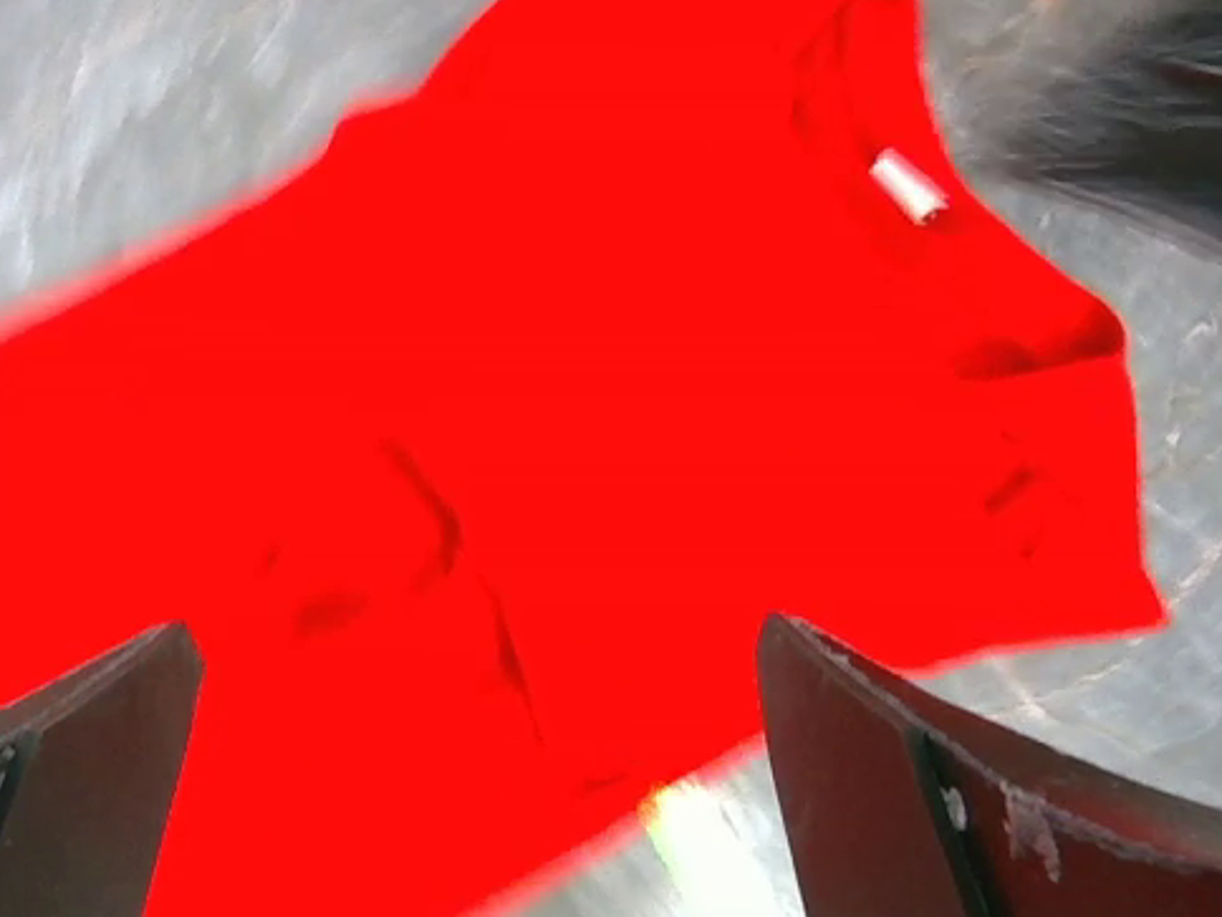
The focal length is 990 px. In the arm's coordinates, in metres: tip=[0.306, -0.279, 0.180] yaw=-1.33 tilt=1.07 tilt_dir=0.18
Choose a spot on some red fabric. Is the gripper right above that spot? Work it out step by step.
Red fabric: pixel (584, 377)
Going straight down, the gripper lands at: (429, 679)
Gap right in the image ≈ 0.050 m
Gap up in the image ≈ 0.097 m
Image right, in the arm's axes = (cos(yaw), sin(yaw)) = (cos(-1.33), sin(-1.33)) = (0.238, -0.971)
Image up, in the arm's axes = (-sin(yaw), cos(yaw)) = (0.971, 0.238)
Move = gap right · image right + gap up · image up = 0.050 · (0.238, -0.971) + 0.097 · (0.971, 0.238) = (0.106, -0.025) m
Target = tip + move = (0.306, -0.279) + (0.106, -0.025) = (0.412, -0.304) m
Distance to move = √(0.106² + (-0.025)²) = 0.109 m
Lined up (within 0.02 m)? 0.109 ≥ 0.02, so no
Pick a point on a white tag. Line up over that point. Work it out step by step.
White tag: pixel (920, 200)
Going straight down, the gripper lands at: (429, 679)
Gap right in the image ≈ 0.166 m
Gap up in the image ≈ 0.160 m
Image right, in the arm's axes = (cos(yaw), sin(yaw)) = (cos(-1.33), sin(-1.33)) = (0.238, -0.971)
Image up, in the arm's axes = (-sin(yaw), cos(yaw)) = (0.971, 0.238)
Move = gap right · image right + gap up · image up = 0.166 · (0.238, -0.971) + 0.160 · (0.971, 0.238) = (0.195, -0.123) m
Target = tip + move = (0.306, -0.279) + (0.195, -0.123) = (0.501, -0.402) m
Distance to move = √(0.195² + (-0.123)²) = 0.231 m
Lined up to begin with (within 0.02 m)? 0.231 ≥ 0.02, so no
